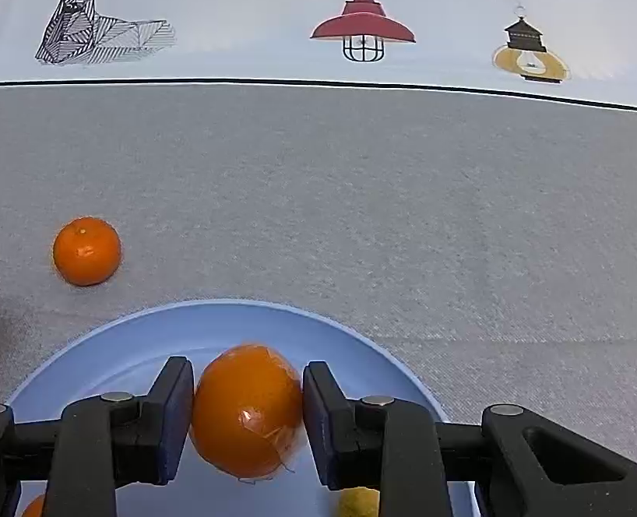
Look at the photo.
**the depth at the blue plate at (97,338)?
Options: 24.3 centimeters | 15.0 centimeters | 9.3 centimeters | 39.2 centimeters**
24.3 centimeters

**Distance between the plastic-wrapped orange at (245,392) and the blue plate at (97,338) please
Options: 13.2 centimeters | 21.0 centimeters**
13.2 centimeters

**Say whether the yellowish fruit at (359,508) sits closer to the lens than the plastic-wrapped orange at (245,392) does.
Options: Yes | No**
No

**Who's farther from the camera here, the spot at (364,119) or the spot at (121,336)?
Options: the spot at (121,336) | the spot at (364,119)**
the spot at (364,119)

